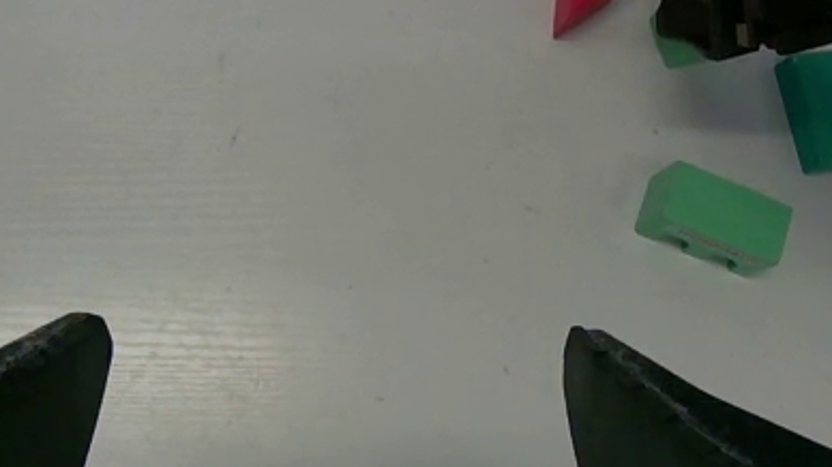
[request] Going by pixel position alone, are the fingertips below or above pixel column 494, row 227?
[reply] below
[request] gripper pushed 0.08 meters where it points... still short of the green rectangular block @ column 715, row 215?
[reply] yes
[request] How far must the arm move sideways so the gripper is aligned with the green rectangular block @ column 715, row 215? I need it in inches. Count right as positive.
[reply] +6.4
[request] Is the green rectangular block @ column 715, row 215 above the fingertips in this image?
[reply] yes
